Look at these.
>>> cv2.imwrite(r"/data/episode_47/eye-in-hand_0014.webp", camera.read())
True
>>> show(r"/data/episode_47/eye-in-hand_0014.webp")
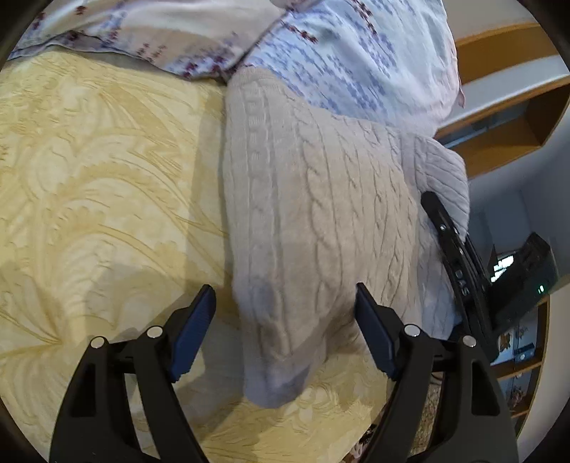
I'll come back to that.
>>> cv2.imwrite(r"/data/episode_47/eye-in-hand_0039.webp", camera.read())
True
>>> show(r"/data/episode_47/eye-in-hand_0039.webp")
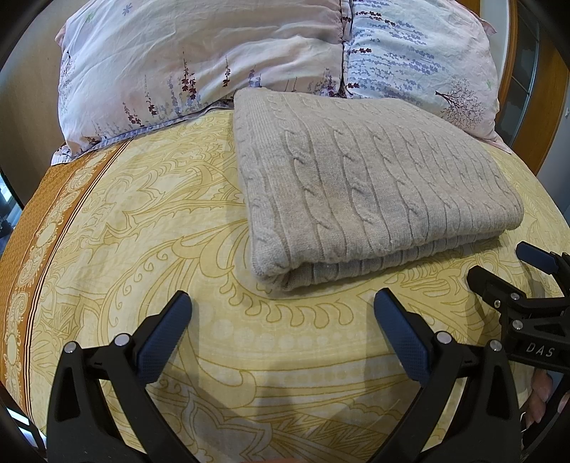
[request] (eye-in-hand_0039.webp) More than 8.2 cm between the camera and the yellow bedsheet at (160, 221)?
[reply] Yep
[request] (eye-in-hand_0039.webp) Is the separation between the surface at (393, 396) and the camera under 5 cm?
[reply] Nope
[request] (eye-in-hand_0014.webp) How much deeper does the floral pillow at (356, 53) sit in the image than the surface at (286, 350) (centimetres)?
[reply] The floral pillow at (356, 53) is 7.3 cm farther back.
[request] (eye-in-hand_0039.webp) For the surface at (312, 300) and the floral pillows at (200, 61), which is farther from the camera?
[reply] I think the floral pillows at (200, 61).
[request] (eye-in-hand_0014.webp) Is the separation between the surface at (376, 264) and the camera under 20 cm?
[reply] Yep
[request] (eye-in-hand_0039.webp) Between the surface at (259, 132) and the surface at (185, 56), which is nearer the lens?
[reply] Pretty sure it's the surface at (259, 132).
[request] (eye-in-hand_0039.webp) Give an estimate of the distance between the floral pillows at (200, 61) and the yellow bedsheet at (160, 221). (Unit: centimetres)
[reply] Roughly 23.5 cm.
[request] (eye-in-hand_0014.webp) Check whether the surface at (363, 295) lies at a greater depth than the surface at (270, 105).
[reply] Nope
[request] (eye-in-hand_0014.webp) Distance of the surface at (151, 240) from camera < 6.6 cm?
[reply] Nope
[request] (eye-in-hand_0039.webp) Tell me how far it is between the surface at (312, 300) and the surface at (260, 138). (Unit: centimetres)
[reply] The distance is about 9.5 cm.
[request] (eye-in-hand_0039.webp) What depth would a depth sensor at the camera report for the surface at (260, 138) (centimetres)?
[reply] I'd say 11.7 cm.
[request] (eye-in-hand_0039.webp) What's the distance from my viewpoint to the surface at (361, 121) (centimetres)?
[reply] About 13.0 cm.
